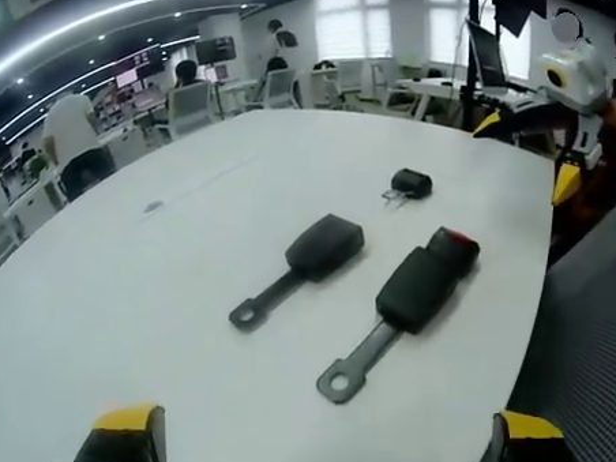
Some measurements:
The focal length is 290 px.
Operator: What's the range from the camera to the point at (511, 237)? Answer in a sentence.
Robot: From the viewpoint of this photo, the point at (511, 237) is 29.4cm away.
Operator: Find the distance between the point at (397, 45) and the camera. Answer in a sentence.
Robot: Seen from the camera, the point at (397, 45) lies at a depth of 354.3cm.
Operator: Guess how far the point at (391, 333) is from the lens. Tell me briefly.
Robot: The point at (391, 333) sits 21.2cm from the camera.
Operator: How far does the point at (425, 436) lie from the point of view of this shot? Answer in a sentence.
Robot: From the look of it, the point at (425, 436) is 14.2cm from the camera.
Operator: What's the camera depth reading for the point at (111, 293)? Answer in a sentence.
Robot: In this image, the depth of the point at (111, 293) is roughly 28.8cm.
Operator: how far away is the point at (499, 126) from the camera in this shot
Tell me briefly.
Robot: The point at (499, 126) appears at a camera distance of 27.7cm.
